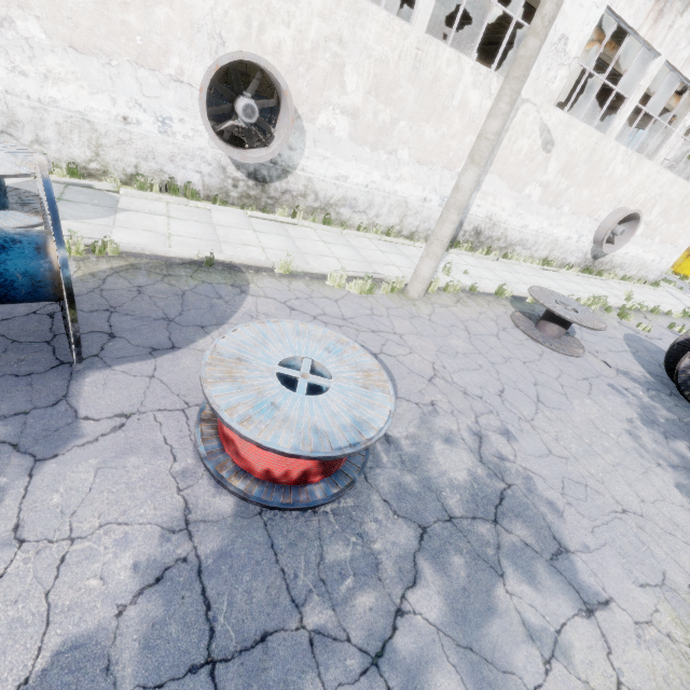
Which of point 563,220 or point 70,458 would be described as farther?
point 563,220

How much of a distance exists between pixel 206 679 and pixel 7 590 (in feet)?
4.91

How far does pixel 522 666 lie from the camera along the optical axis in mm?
2943

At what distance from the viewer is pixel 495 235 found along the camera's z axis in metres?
14.7

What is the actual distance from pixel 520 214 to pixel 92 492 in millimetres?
16351

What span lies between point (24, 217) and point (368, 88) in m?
8.57

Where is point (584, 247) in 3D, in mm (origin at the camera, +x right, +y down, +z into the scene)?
(12190, -4958, 17531)

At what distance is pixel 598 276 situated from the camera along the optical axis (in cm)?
1852

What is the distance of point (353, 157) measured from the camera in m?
10.5

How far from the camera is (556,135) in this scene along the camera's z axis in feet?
41.6

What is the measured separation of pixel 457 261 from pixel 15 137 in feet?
41.2

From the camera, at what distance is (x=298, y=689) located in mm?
2414

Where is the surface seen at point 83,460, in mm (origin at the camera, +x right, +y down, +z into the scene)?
(-2414, 1070, 3186)

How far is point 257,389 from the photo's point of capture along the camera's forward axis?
3352mm

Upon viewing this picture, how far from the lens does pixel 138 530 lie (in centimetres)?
288

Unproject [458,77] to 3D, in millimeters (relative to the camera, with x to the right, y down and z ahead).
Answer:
(3341, -7869, 10133)

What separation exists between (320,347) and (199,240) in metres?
4.97

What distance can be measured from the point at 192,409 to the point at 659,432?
28.7 feet

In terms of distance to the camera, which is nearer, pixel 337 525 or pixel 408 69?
pixel 337 525

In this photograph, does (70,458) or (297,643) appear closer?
(297,643)

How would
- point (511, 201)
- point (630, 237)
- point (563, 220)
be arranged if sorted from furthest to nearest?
point (630, 237)
point (563, 220)
point (511, 201)

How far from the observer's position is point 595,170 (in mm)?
14508

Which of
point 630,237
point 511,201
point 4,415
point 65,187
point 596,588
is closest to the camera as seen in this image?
point 4,415
